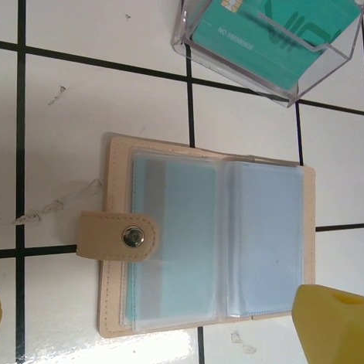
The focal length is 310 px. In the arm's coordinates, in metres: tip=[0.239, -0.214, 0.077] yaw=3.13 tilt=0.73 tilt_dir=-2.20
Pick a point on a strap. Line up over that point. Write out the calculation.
Strap: pixel (119, 236)
Where the gripper would land: (84, 269)
Gap right in the image ≈ 0.008 m
Gap up in the image ≈ 0.017 m
Image right, in the arm's axes = (cos(yaw), sin(yaw)) = (cos(3.13), sin(3.13)) = (-1.000, 0.012)
Image up, in the arm's axes = (-sin(yaw), cos(yaw)) = (-0.012, -1.000)
Move = gap right × image right + gap up × image up = 0.008 × (-1.000, 0.012) + 0.017 × (-0.012, -1.000) = (-0.008, -0.017) m
New position = tip + move = (0.239, -0.214) + (-0.008, -0.017) = (0.231, -0.231) m
Length of the move = √((-0.008)² + (-0.017)²) = 0.019 m
Lined up already (within 0.02 m)? 0.019 < 0.02, so yes
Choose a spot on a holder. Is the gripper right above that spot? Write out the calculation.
Holder: pixel (205, 239)
Where the gripper would land: (84, 269)
Gap right in the image ≈ 0.069 m
Gap up in the image ≈ 0.014 m
Image right, in the arm's axes = (cos(yaw), sin(yaw)) = (cos(3.13), sin(3.13)) = (-1.000, 0.012)
Image up, in the arm's axes = (-sin(yaw), cos(yaw)) = (-0.012, -1.000)
Move = gap right × image right + gap up × image up = 0.069 × (-1.000, 0.012) + 0.014 × (-0.012, -1.000) = (-0.069, -0.013) m
New position = tip + move = (0.239, -0.214) + (-0.069, -0.013) = (0.170, -0.227) m
Length of the move = √((-0.069)² + (-0.013)²) = 0.070 m
Lined up (within 0.02 m)? 0.070 ≥ 0.02, so no
